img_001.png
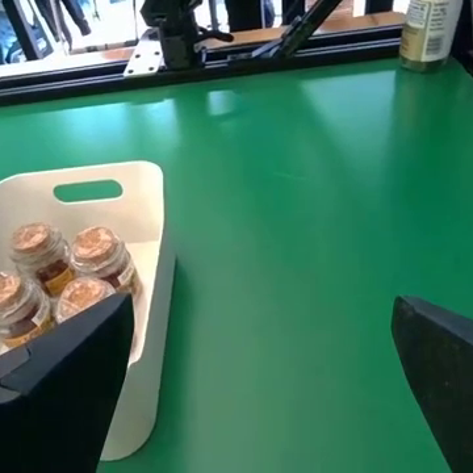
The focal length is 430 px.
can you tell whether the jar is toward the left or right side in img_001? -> Left.
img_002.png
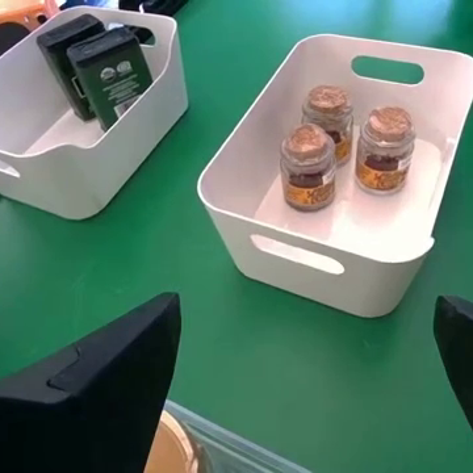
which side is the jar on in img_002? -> Right.
